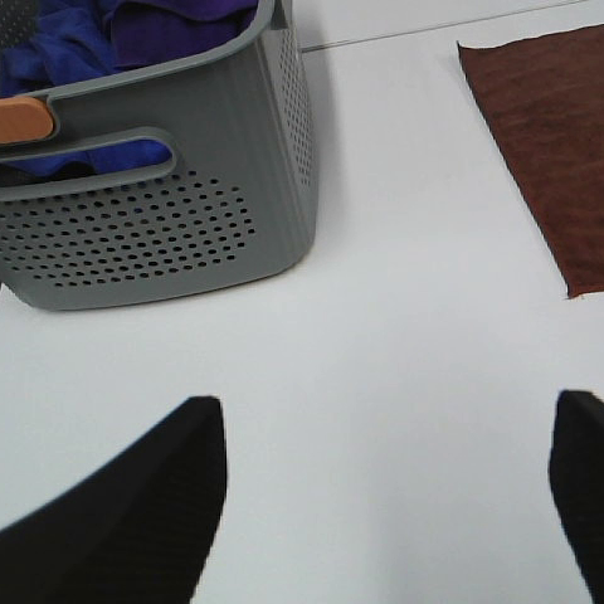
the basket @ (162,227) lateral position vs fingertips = 5.6 inches to the left
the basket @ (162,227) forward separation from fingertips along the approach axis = 11.7 inches
